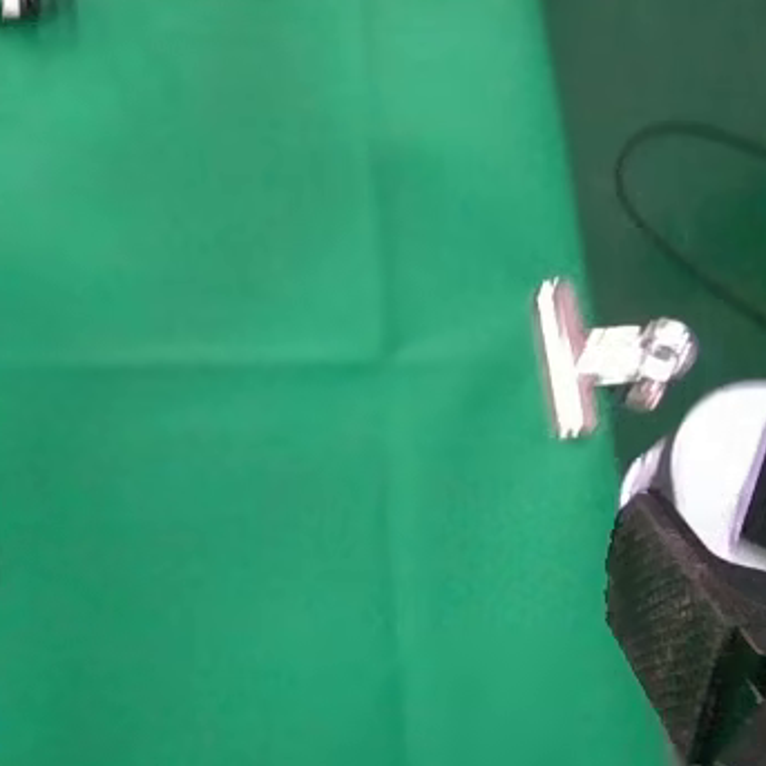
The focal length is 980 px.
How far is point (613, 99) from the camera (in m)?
0.511
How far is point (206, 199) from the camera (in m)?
0.482
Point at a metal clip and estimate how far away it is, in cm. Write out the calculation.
Pixel: (637, 356)
Edges: (540, 362), (693, 340)
Size in pixels = √((693 - 540)² + (362 - 340)²) = 155 px
True size ≈ 6.7 cm
Distance from the camera = focal length × true size / size in pixels = 980 × 6.7 / 155 = 42.4 cm
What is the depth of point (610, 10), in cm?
53.2
